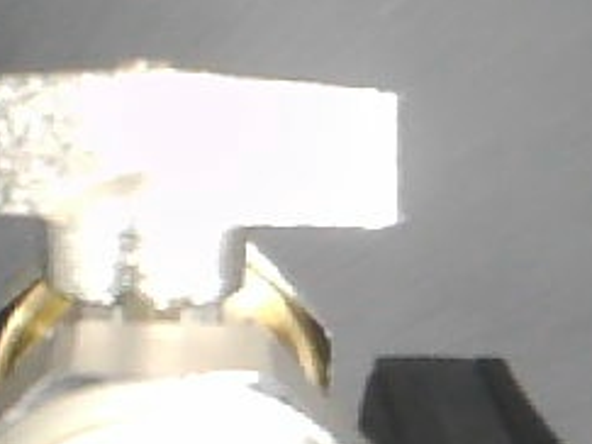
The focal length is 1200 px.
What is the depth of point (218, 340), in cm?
10.3
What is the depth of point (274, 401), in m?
0.096
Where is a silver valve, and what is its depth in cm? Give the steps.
Pixel: (149, 154)
Edge pixels: (142, 292), (154, 66)
Apparent size = √((154 - 142)² + (292 - 66)²) = 226 px
True size ≈ 2.0 cm
Depth = focal length × true size / apparent size = 1200 × 2.0 / 226 = 10.6 cm
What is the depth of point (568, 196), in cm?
27.5
